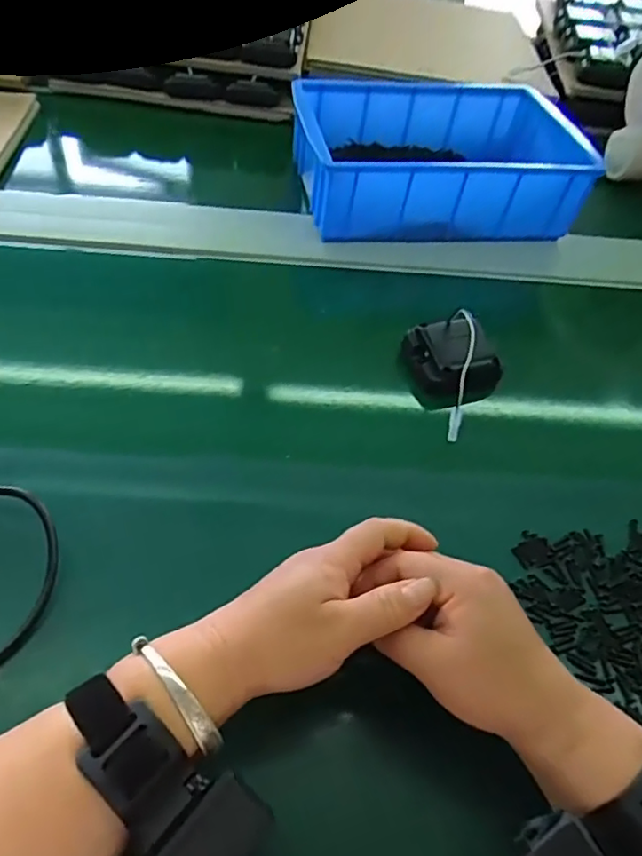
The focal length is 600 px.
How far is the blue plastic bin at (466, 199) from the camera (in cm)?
66.8
